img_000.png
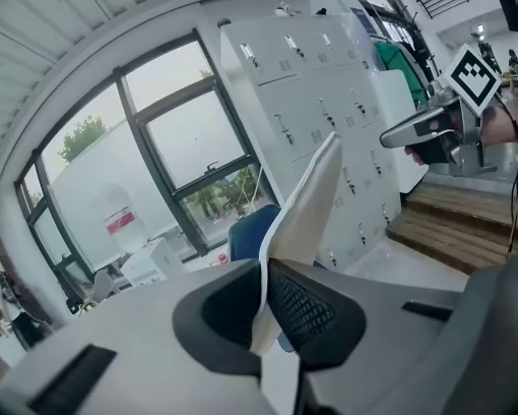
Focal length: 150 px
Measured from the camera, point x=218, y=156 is 1.44 meters away.
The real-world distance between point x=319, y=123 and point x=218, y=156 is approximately 1.01 meters.
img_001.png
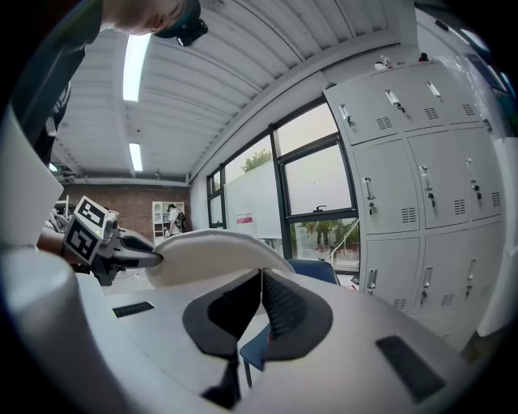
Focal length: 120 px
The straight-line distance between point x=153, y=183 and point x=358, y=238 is 5.15 meters.
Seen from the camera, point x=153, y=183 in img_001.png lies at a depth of 3.13 meters.
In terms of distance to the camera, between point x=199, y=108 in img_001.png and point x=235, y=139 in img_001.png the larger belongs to point x=235, y=139 in img_001.png.
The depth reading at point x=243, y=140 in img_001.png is 2.21 meters.
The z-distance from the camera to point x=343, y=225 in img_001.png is 1.25 meters.
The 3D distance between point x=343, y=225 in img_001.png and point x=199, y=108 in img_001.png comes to 2.72 meters.
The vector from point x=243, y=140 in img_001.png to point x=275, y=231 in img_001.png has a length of 1.83 meters.
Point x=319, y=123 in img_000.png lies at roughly 0.79 meters from the camera.
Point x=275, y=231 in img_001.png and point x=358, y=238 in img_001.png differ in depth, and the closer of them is point x=358, y=238 in img_001.png.
